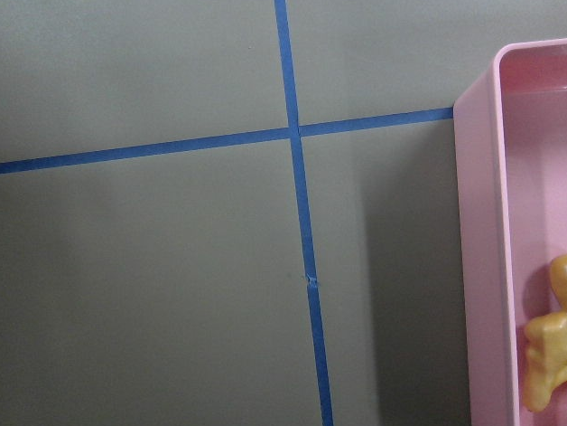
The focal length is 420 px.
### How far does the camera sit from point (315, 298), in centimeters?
37.8 centimeters

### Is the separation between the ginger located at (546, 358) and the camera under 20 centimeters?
no

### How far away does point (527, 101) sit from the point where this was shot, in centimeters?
35.8 centimeters

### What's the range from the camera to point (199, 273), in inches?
15.1 inches

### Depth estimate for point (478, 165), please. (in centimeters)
30.7 centimeters

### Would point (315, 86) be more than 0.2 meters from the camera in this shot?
yes

